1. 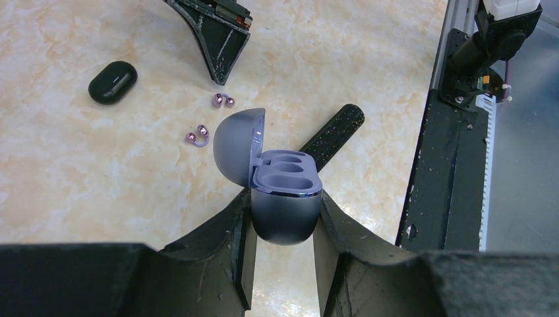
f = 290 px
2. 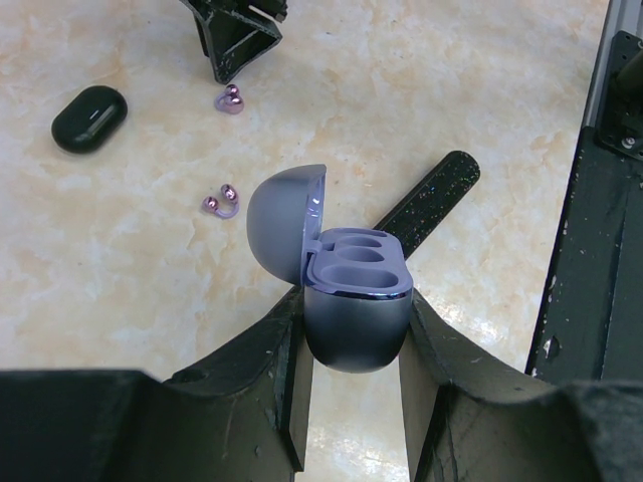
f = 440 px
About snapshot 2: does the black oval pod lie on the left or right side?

left

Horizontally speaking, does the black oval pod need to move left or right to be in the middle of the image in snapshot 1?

right

